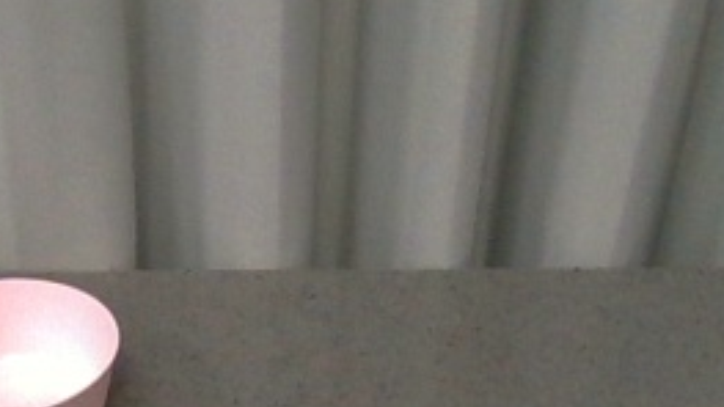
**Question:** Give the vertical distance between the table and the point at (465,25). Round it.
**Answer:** 0.15 m.

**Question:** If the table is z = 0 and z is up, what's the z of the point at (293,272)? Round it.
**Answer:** 0.00 m.

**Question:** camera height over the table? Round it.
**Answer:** 0.35 m.

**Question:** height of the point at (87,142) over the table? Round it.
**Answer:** 0.09 m.

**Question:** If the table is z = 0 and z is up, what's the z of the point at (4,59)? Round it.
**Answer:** 0.14 m.

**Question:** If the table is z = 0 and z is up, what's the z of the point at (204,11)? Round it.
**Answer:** 0.16 m.

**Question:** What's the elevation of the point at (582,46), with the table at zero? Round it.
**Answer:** 0.14 m.

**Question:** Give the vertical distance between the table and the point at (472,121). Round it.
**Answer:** 0.09 m.

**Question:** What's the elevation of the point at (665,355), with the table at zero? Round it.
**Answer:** 0.00 m.

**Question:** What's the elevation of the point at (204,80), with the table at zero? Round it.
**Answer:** 0.12 m.

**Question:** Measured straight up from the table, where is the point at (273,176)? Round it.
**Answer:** 0.06 m.

